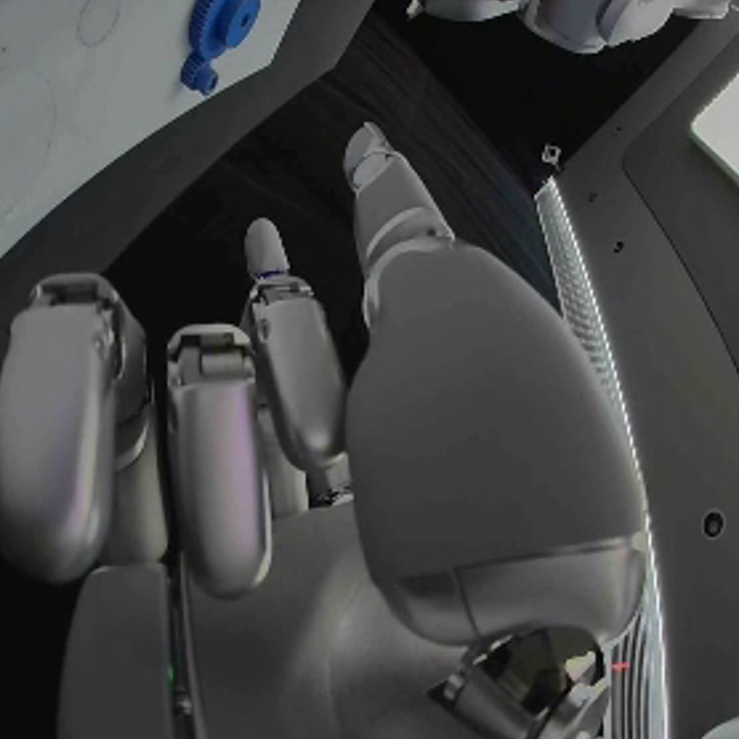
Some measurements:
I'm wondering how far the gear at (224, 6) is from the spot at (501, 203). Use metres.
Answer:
2.38 meters
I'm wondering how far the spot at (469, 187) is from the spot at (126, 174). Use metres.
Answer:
2.05 meters
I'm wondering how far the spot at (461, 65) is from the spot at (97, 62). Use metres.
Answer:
2.82 meters
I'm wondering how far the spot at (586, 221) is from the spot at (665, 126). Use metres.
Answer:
0.91 meters
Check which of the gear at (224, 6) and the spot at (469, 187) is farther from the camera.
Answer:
the spot at (469, 187)
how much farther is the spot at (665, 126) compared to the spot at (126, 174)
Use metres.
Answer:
1.64 meters
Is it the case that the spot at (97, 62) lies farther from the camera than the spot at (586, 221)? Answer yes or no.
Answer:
no
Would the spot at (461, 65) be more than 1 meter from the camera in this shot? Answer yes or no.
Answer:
yes
